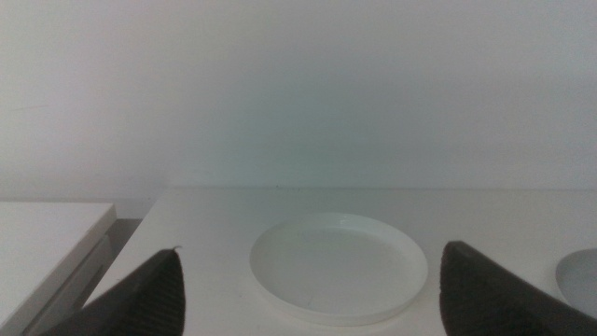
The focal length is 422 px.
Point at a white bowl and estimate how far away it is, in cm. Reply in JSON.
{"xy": [340, 267], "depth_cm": 46.2}
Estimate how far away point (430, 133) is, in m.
0.627
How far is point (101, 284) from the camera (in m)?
0.440
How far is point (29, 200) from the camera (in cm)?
66.9
